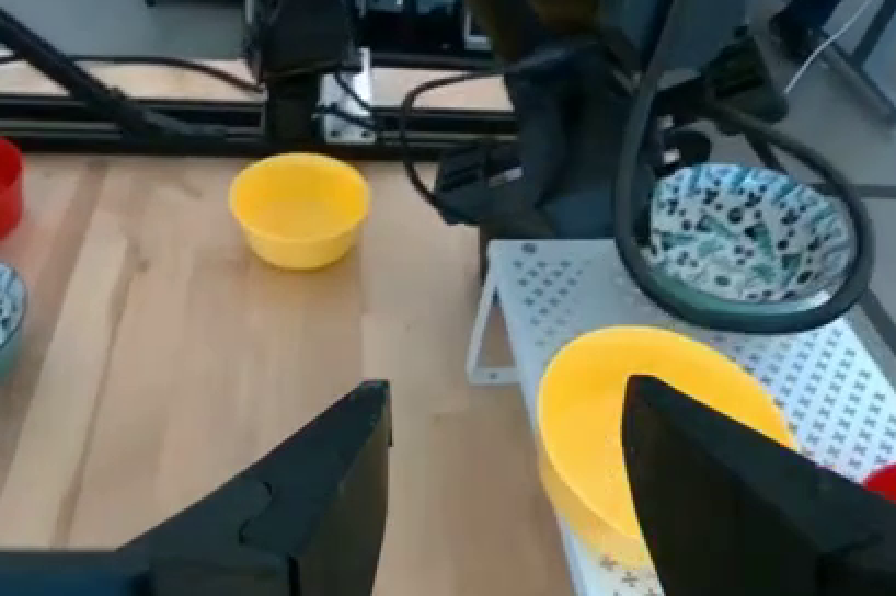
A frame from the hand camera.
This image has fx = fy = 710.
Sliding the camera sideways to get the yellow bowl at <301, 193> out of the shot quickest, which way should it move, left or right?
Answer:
right
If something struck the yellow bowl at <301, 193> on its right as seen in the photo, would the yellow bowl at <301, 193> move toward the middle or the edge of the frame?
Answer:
the edge
